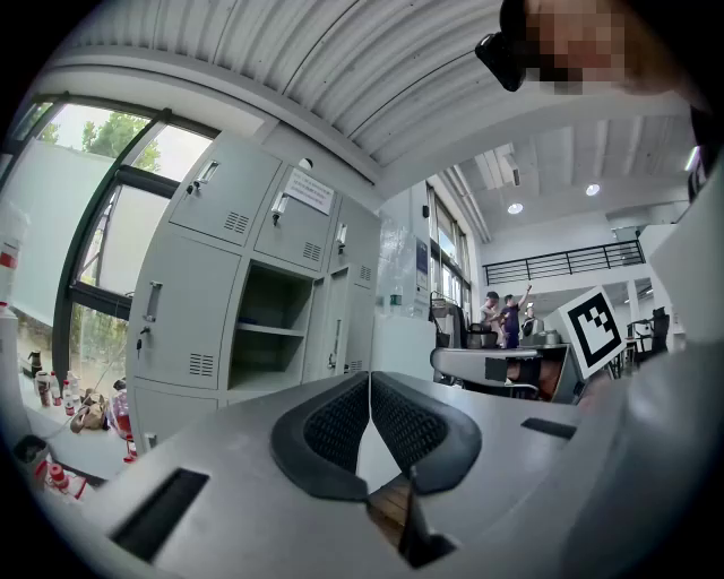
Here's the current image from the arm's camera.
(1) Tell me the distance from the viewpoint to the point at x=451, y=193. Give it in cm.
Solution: Depth: 417.2cm.
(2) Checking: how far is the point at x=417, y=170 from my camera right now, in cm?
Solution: It's roughly 139.6cm from the lens.
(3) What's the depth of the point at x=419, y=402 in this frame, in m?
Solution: Approximately 0.069m.
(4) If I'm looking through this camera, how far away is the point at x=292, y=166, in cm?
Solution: 60.8cm, roughly.
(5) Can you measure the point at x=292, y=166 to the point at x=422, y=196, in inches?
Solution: Close to 104.1in.
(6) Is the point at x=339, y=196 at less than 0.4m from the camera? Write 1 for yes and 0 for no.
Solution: 0
